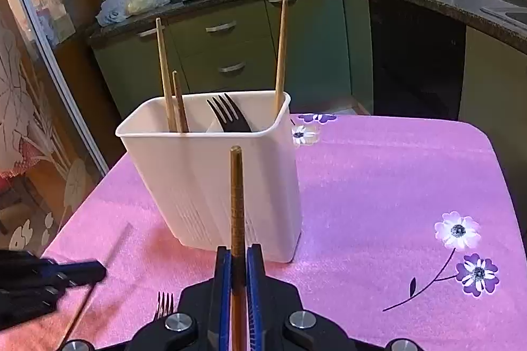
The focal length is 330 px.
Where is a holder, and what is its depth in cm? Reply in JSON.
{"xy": [215, 179], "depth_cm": 26.2}
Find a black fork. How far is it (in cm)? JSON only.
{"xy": [228, 112], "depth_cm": 28.6}
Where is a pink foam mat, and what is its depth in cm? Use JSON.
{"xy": [394, 201], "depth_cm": 34.3}
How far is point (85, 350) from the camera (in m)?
0.065
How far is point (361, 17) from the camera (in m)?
1.309
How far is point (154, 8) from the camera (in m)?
1.526
